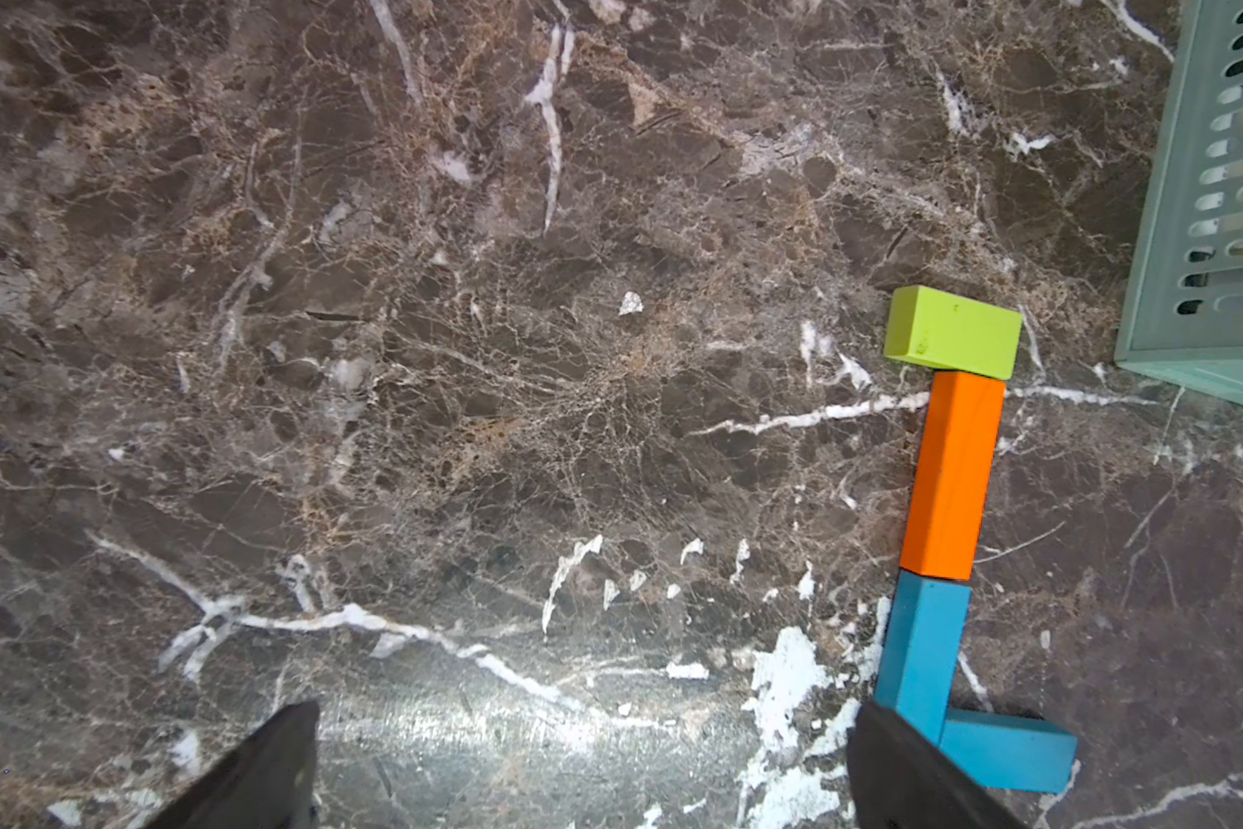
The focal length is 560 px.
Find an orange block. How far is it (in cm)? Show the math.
Position in the image: (964, 404)
Edges: (917, 469), (987, 482)
Size in the image = √((987 - 917)² + (482 - 469)²) = 71 px
Physical size ≈ 3.3 cm
Distance = focal length × physical size / size in the image = 560 × 3.3 / 71 = 26.0 cm
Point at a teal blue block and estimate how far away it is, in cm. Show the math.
Position in the image: (931, 604)
Edges: (884, 649), (956, 664)
Size in the image = √((956 - 884)² + (664 - 649)²) = 74 px
Physical size ≈ 3.5 cm
Distance = focal length × physical size / size in the image = 560 × 3.5 / 74 = 26.5 cm
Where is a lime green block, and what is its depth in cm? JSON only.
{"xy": [948, 331], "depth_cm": 25.1}
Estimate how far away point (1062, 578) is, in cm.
30.1
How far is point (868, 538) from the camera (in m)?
0.266
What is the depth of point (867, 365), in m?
0.259
